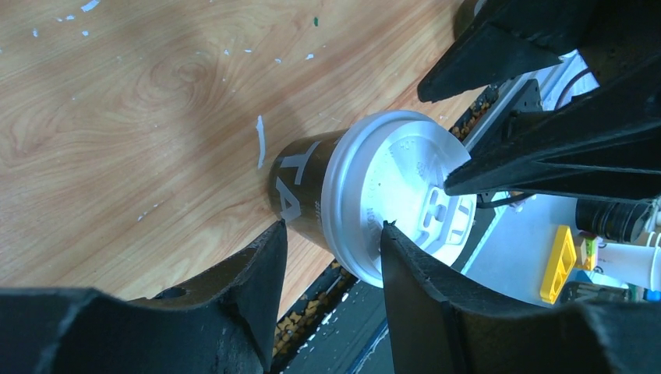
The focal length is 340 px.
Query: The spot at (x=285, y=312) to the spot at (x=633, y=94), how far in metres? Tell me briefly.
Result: Close to 0.224m.
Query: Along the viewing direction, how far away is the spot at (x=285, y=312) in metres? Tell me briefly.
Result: That's 0.243m.
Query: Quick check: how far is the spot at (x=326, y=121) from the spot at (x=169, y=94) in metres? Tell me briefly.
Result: Roughly 0.108m.
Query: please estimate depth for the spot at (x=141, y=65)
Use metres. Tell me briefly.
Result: Approximately 0.172m.
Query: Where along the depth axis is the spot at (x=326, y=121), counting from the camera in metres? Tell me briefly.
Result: It's 0.250m away.
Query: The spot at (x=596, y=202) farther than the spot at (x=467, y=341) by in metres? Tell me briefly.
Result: 0.577m more distance.
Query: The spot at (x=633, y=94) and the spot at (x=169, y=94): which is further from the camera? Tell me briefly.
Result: It's the spot at (x=169, y=94).
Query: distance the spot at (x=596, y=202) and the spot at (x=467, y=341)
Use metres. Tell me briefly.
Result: Estimated: 0.745m.
